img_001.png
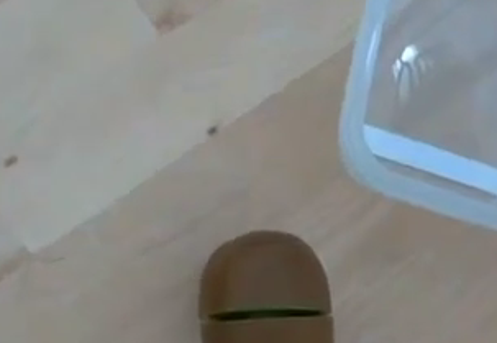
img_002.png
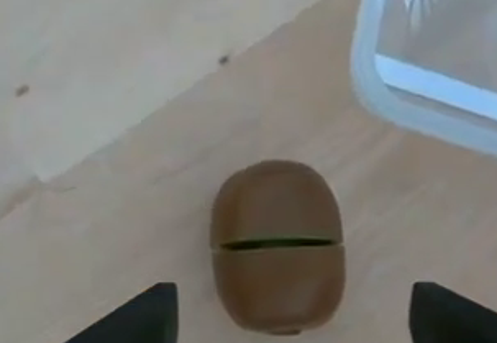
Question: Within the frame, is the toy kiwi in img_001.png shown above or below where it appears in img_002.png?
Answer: below

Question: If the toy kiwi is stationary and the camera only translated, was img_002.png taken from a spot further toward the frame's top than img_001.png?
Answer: no

